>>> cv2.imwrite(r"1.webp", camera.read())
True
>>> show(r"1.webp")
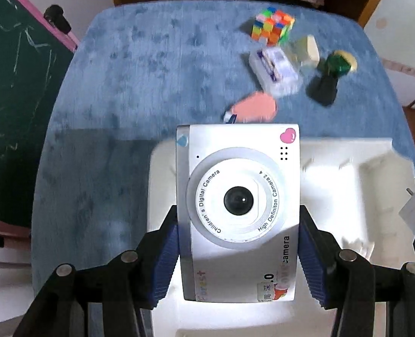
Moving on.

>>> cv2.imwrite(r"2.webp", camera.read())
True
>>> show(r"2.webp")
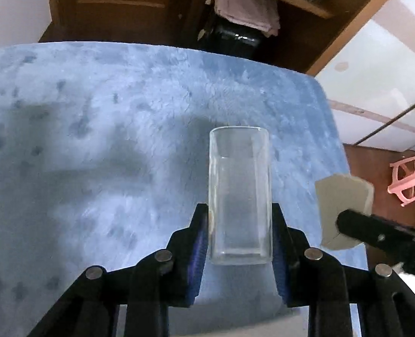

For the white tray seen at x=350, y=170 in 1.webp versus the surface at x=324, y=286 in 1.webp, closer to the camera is the surface at x=324, y=286 in 1.webp.
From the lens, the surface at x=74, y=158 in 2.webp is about 24.1 cm away.
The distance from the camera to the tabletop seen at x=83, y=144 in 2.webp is 24.9 cm.
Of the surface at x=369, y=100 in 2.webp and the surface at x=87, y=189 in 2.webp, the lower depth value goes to the surface at x=87, y=189 in 2.webp.
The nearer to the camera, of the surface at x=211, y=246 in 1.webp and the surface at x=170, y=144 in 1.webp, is the surface at x=211, y=246 in 1.webp.
